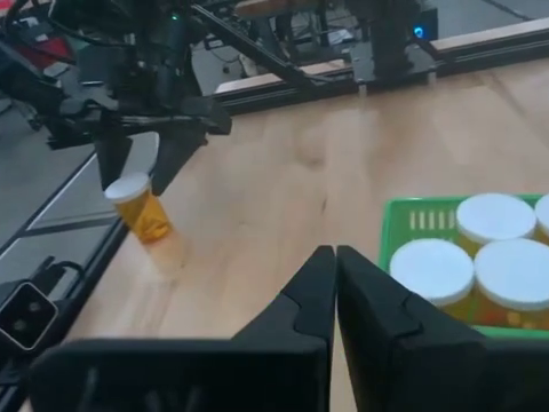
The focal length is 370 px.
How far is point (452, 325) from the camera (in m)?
0.061
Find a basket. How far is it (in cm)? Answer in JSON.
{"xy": [419, 218], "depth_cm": 28.1}
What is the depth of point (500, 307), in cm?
18.8
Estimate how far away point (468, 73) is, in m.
0.569
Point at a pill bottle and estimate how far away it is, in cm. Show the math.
Location: (494, 216)
Opposite edges: (458, 231), (530, 206)
Span in pixels = sqrt((530 - 458)^2 + (231 - 206)^2) = 76 px
Physical span: about 4.8 cm
Distance from the camera = focal length * physical span / span in pixels = 370 * 4.8 / 76 = 23.4 cm
